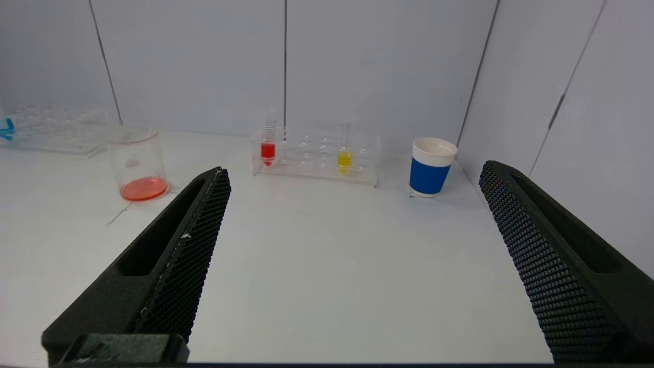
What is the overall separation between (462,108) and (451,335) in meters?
0.513

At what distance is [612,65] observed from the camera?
335mm

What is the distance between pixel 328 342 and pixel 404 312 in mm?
97

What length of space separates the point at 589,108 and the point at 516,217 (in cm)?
35.7

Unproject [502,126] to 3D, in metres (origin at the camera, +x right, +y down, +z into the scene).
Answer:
(0.292, -0.104, 0.559)

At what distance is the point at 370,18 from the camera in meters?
0.639

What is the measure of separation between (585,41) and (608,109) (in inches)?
3.80

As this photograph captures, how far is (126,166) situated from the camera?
0.489 metres

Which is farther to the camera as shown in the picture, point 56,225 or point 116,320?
point 56,225

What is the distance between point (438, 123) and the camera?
2.425 feet

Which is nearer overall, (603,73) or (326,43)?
(603,73)

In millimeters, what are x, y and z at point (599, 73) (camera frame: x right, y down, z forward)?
(287, -121, 350)

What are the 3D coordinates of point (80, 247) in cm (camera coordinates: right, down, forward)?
(-32.5, 7.7, 43.1)

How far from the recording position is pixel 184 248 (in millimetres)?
86

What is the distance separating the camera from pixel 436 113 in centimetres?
72.7

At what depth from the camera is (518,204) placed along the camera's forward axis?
0.099 metres

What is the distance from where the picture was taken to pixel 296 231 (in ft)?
1.616

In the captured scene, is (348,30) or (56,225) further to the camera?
(348,30)

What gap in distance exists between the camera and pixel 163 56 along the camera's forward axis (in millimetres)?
698

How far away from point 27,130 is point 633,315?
93.7 cm

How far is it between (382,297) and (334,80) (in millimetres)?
474

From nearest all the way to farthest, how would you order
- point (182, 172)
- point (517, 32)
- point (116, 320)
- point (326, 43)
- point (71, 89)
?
1. point (116, 320)
2. point (517, 32)
3. point (182, 172)
4. point (326, 43)
5. point (71, 89)

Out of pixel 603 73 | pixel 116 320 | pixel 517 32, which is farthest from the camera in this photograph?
pixel 517 32
